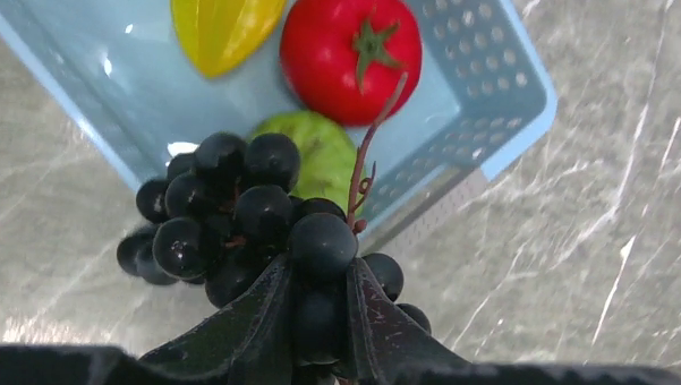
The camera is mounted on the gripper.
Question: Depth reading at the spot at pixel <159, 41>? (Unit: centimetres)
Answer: Approximately 28.4 cm

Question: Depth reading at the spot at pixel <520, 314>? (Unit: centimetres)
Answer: Approximately 38.4 cm

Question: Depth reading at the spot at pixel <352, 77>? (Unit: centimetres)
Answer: Approximately 25.8 cm

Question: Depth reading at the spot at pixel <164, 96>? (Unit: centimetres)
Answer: Approximately 28.8 cm

